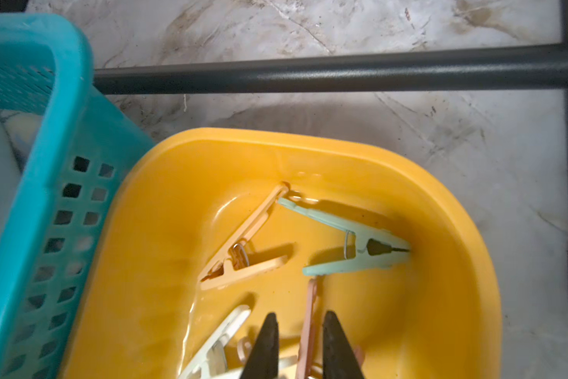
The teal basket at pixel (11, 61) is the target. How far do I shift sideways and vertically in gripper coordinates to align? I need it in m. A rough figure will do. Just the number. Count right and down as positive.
[-0.14, -0.08]

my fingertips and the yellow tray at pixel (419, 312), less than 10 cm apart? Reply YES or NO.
YES

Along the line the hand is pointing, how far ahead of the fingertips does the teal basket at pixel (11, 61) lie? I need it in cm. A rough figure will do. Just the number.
7

